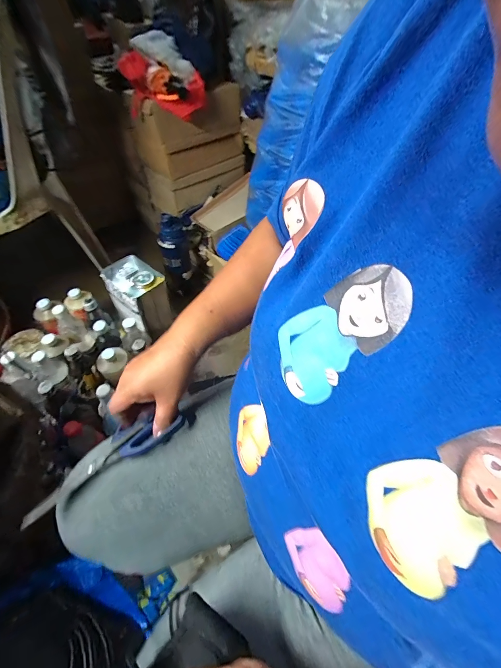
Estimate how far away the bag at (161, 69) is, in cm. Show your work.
Opposite edges: (134, 37), (188, 120)
Physical size: about 27.6 cm
Apparent size = sqrt((188 - 134)^2 + (120 - 37)^2) = 99 px
Focal length: about 300 px
Distance from the camera = focal length * physical size / apparent size = 300 * 27.6 / 99 = 83.6 cm
